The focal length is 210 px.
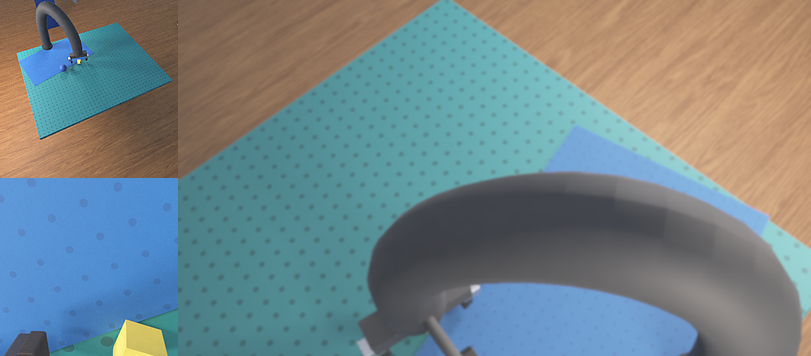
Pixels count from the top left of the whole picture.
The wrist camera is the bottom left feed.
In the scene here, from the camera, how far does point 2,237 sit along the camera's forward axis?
0.379ft

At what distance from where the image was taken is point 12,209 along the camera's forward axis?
0.109 meters

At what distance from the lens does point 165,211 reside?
9.8 cm

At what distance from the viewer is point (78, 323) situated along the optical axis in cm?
13.1

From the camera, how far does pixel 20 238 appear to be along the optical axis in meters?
0.114

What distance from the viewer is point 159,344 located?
112mm

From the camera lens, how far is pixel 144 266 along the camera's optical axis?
11.0 centimetres

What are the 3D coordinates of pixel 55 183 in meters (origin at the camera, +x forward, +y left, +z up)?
(0.101, 0.015, 0.038)

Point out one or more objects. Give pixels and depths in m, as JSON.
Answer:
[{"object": "cube", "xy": [139, 354], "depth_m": 0.104}]

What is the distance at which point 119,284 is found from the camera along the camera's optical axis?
116 mm

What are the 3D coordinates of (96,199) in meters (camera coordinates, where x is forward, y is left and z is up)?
(0.101, -0.004, 0.032)
